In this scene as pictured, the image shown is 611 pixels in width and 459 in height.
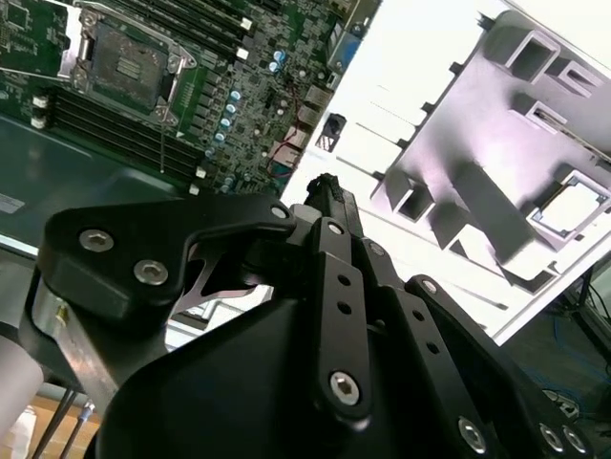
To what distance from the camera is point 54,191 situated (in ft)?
0.983

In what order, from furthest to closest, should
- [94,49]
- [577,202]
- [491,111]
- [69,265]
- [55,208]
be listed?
[577,202] → [491,111] → [94,49] → [55,208] → [69,265]

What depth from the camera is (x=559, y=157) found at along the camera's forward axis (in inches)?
14.23

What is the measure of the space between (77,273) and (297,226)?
2.70 inches

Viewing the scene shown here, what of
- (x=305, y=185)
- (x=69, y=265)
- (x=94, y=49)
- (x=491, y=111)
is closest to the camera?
(x=69, y=265)

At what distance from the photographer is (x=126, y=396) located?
55 mm

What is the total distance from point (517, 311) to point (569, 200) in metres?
0.171

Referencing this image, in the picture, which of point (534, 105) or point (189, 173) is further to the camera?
point (189, 173)

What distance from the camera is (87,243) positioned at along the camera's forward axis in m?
0.074

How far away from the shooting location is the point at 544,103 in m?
0.336

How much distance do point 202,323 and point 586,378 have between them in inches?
86.00

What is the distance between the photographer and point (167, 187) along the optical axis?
0.375 metres

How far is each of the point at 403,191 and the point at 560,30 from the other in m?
0.180

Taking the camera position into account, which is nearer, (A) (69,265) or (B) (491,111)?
(A) (69,265)

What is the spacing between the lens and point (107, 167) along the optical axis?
356mm

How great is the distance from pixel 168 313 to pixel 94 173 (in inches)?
12.53

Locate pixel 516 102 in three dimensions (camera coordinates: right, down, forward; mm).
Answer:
(190, -111, 336)

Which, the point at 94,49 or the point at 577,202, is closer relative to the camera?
the point at 94,49

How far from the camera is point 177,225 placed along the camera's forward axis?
91mm

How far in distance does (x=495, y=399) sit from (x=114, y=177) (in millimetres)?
353

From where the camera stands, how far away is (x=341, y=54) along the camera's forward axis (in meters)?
0.209

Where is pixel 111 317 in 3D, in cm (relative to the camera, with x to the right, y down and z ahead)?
(-3.6, 1.7, 7.1)

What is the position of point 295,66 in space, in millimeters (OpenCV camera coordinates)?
(-7, -134, 315)
